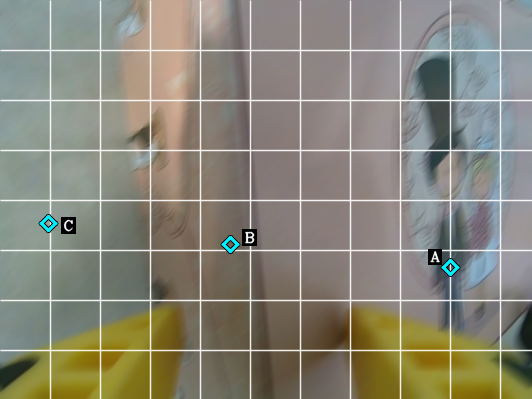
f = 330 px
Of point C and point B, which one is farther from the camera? Point C.
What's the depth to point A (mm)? 139 millimeters.
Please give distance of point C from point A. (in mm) 165 millimeters.
